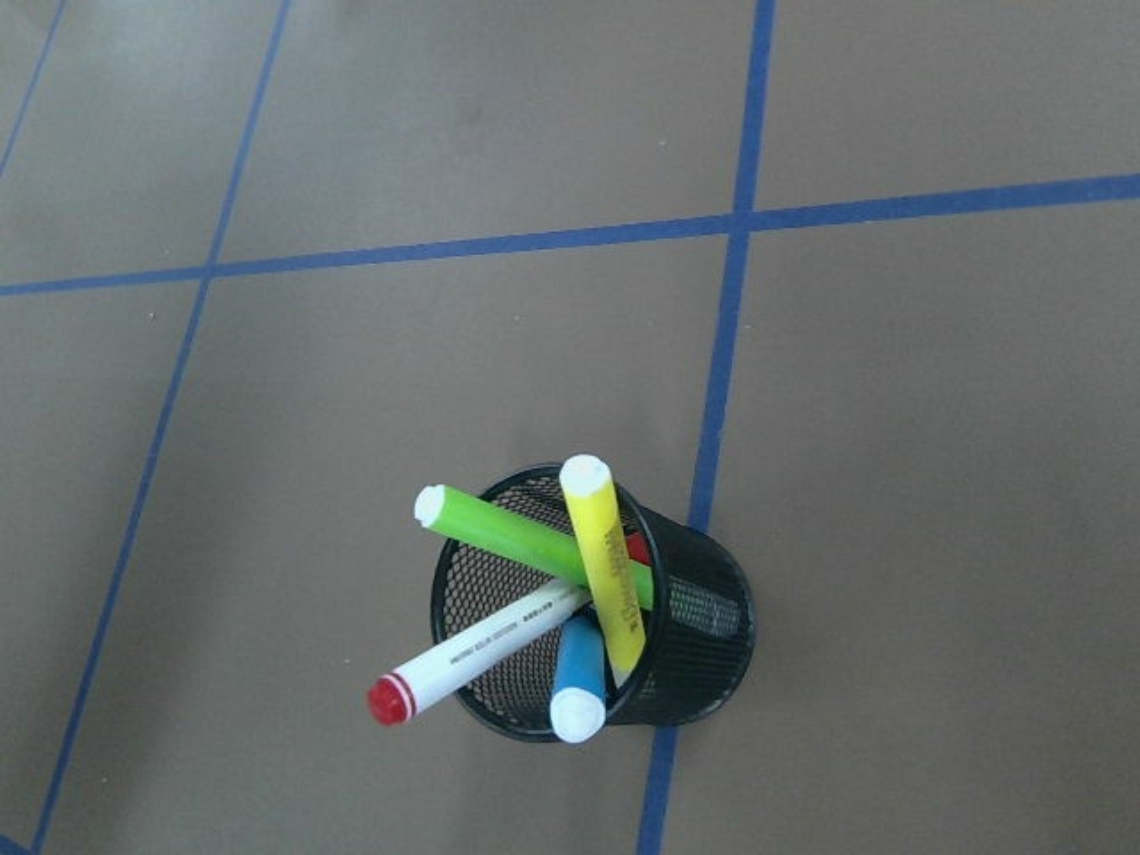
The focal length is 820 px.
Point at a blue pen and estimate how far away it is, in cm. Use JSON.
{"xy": [579, 677], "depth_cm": 23.1}
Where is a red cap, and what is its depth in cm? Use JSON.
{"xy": [385, 699], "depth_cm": 21.4}
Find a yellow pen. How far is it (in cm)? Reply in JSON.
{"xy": [588, 481], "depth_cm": 23.3}
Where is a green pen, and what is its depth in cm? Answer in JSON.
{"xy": [449, 512], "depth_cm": 24.7}
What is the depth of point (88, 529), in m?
0.515
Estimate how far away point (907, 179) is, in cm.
37.2
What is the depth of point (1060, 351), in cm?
31.6
